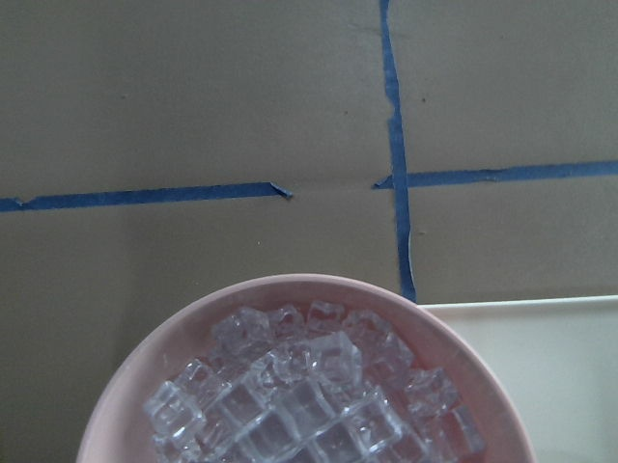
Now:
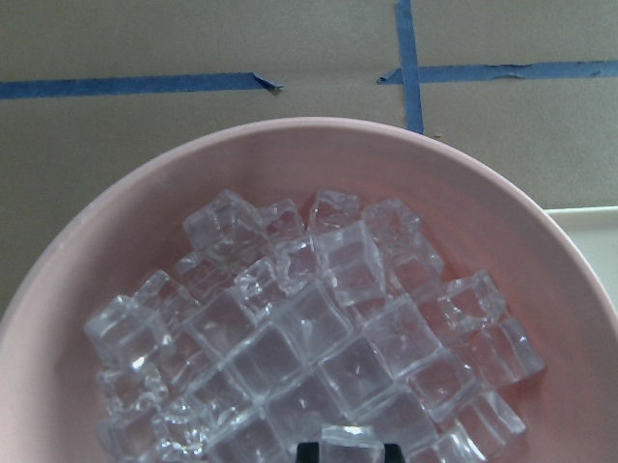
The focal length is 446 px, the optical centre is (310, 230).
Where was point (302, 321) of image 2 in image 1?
[297, 407]
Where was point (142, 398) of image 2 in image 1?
[183, 455]
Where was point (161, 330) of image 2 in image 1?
[196, 407]
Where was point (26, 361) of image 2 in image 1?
[104, 438]
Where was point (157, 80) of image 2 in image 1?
[195, 190]
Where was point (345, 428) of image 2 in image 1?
out of view
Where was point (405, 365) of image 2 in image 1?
[375, 442]
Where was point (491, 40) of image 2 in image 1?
[471, 148]
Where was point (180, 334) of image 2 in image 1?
[209, 409]
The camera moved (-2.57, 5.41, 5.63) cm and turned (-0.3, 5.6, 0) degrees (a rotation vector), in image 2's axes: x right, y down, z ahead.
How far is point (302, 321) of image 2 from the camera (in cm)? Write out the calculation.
In image 1: (297, 407)
Lens distortion: small
Corrected for the turn = (297, 407) rotated by (0.3, -5.6, 0) degrees = (253, 406)
Disparity in y = 406 - 321 = 85 px
Pixels from centre = 406 - 230 = 176 px
Depth = (focal length × move down - pixels from centre × move ahead) / disparity = (446 × 5.41 - 176 × 5.63) / 85 = (2412.86 - 990.88) / 85 = 1421.98 / 85 = 16.7 cm
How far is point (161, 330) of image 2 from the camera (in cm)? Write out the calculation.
In image 1: (196, 407)
Lens distortion: small
Corrected for the turn = (196, 407) rotated by (0.3, -5.6, 0) degrees = (149, 410)
Disparity in y = 410 - 330 = 80 px
Pixels from centre = 410 - 230 = 180 px
Depth = (focal length × move down - pixels from centre × move ahead) / disparity = (446 × 5.41 - 180 × 5.63) / 80 = (2412.86 - 1013.4) / 80 = 1399.46 / 80 = 17.5 cm
